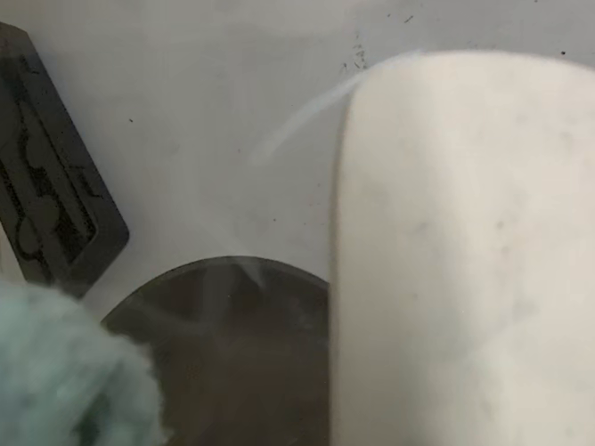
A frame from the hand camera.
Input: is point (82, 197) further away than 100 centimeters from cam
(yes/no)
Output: no
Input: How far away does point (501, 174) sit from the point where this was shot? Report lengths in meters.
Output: 0.072 meters or so.
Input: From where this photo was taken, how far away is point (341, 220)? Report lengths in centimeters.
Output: Depth: 7.8 centimeters.
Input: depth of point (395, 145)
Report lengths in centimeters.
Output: It's roughly 7.6 centimeters from the lens.
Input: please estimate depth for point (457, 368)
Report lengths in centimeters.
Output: Roughly 7.2 centimeters.
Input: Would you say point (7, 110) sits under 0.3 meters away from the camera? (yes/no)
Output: no
